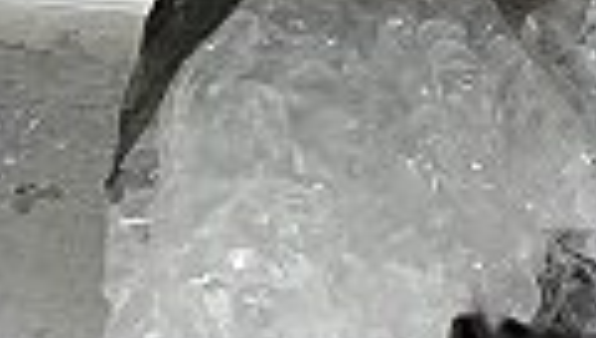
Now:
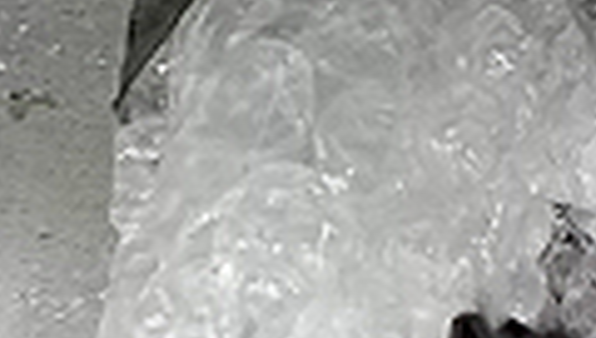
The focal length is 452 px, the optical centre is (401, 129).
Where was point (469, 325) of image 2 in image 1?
on the gripper
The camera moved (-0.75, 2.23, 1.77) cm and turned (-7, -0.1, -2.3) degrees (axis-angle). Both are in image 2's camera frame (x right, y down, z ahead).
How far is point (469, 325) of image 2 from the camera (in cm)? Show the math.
Match in image 1: it moves with the camera, so can't triangulate
Estimated depth ≈ 11.8 cm
